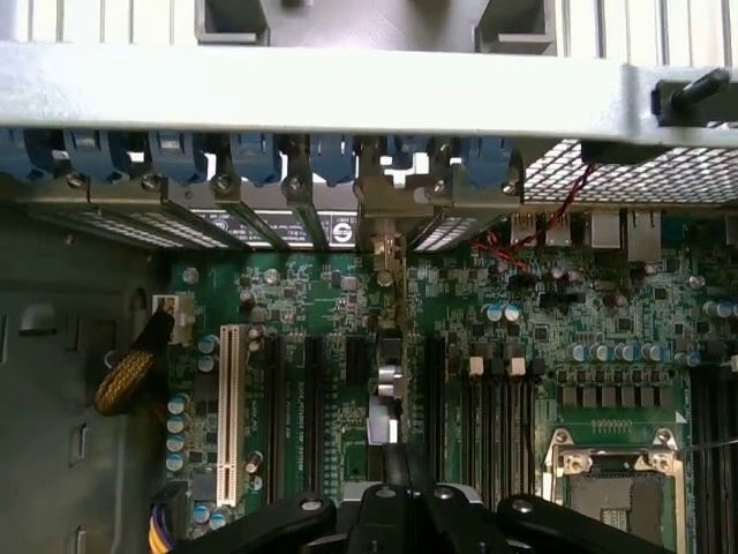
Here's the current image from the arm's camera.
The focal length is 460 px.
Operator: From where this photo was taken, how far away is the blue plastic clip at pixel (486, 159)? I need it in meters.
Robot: roughly 0.116 m
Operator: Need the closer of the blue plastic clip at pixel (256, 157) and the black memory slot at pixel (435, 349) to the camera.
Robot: the blue plastic clip
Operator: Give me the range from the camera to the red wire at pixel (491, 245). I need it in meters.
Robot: roughly 0.232 m
